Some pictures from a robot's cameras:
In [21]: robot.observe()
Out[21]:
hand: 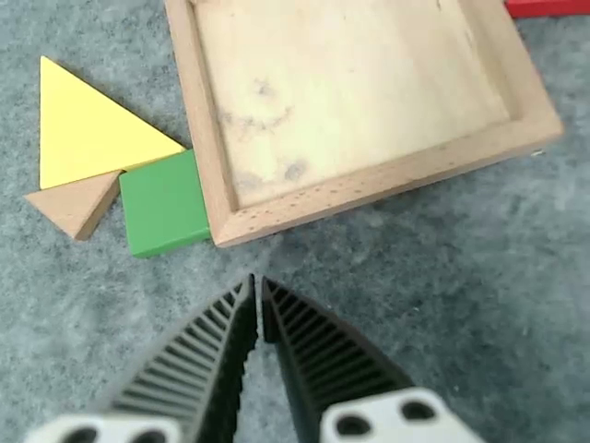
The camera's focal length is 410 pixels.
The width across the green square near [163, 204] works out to 3.2 centimeters.
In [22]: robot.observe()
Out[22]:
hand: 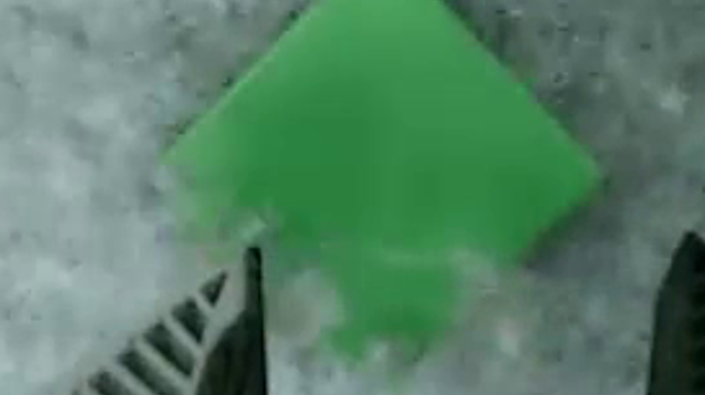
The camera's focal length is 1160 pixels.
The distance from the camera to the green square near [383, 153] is 13.1 centimeters.
